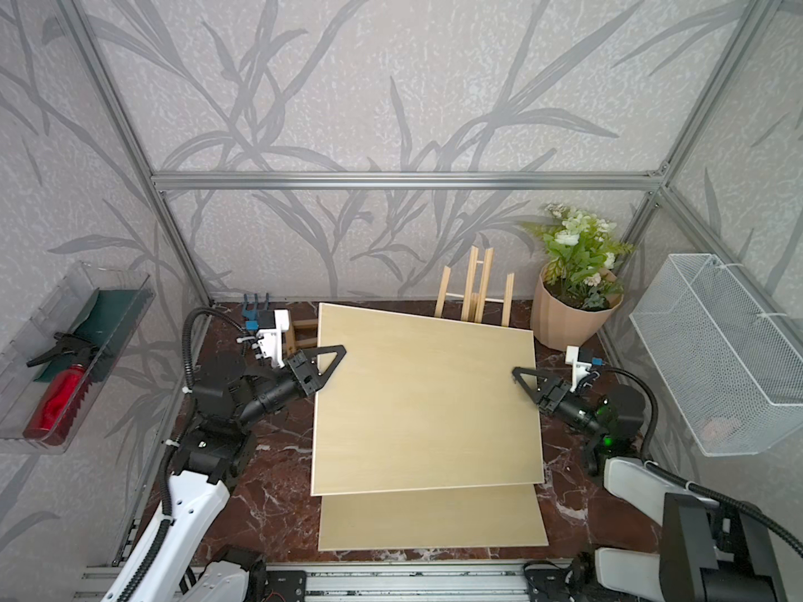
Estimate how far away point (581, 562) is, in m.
0.673
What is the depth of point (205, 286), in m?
1.211
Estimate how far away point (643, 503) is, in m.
0.557
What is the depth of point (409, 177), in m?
0.973
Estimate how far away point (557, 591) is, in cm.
74.7
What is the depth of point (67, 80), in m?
0.737
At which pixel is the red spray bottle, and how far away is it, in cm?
(51, 416), 57.0 cm
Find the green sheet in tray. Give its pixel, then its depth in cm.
(111, 325), 68.5 cm
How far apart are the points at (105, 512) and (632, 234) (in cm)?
138.2
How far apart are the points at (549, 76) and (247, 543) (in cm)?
110.4
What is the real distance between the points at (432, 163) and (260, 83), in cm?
39.9
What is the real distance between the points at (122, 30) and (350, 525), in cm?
102.3
